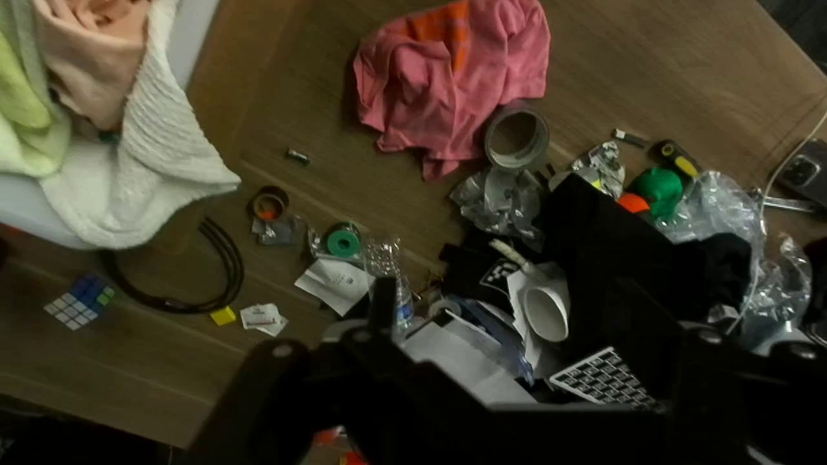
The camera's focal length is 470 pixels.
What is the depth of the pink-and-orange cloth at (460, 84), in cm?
61.2
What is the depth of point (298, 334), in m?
0.865
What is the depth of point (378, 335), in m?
0.120
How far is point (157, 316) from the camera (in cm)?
83.0
